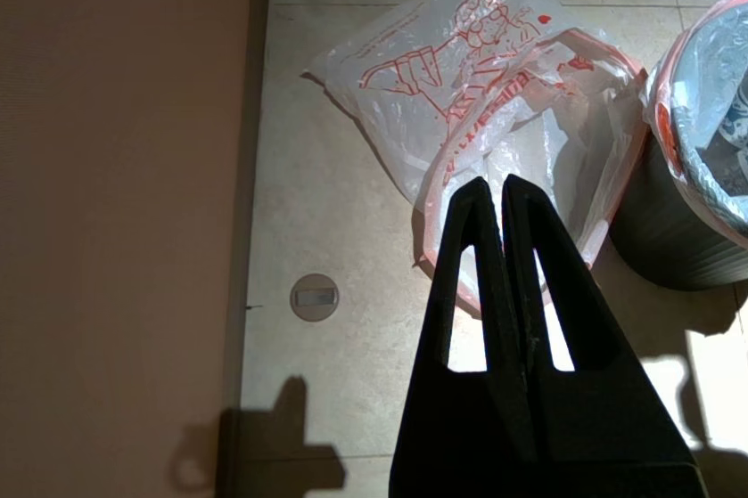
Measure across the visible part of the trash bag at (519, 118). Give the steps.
Actual size: about 32.6 cm
Opposite edges: (401, 190), (624, 56)
Size in the image = sqrt((624 - 401)^2 + (190 - 56)^2) = 260 px
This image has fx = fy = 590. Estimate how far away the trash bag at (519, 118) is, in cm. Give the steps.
Distance from the camera = focal length * actual size / size in the image = 590 * 32.6 / 260 = 74.0 cm
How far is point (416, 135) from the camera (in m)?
0.78
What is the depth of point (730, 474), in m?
0.69
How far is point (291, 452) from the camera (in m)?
0.69
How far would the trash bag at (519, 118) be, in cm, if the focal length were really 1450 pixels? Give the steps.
Distance from the camera = focal length * actual size / size in the image = 1450 * 32.6 / 260 = 181.8 cm
